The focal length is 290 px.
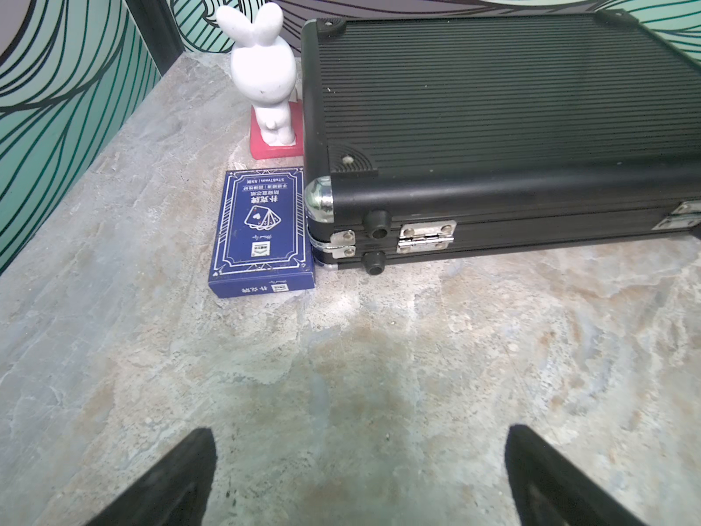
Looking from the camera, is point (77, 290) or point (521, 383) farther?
point (77, 290)

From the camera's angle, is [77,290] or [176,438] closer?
[176,438]

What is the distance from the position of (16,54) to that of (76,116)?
0.173 feet

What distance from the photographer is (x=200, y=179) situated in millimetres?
256

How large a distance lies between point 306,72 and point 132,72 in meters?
0.275

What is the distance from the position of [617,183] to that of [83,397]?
310mm

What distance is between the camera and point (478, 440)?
14.5 cm

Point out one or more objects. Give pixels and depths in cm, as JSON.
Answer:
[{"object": "shut black ribbed case", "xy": [535, 114], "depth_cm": 18.0}, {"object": "blue card box", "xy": [260, 232], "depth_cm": 19.7}, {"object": "white rabbit figurine", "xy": [265, 76], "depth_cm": 19.9}]

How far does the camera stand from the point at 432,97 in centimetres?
19.3

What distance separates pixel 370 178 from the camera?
0.154 metres

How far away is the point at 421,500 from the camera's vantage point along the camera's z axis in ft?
0.438

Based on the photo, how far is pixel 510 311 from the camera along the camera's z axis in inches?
7.14

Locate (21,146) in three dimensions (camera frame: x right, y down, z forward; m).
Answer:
(-0.267, -0.089, 0.249)

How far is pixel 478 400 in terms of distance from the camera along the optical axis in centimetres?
15.5

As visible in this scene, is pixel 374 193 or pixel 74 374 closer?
pixel 374 193

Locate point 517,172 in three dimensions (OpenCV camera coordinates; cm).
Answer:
(8.8, -4.5, 15.4)

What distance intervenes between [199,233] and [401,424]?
0.186m

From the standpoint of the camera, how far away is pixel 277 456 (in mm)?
146
